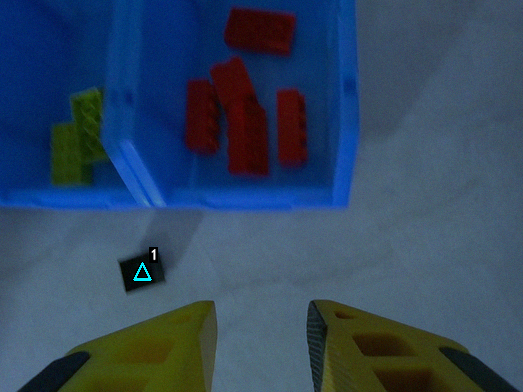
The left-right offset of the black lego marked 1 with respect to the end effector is 4.2 inches left.
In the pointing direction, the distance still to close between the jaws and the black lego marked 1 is 6.3 inches.
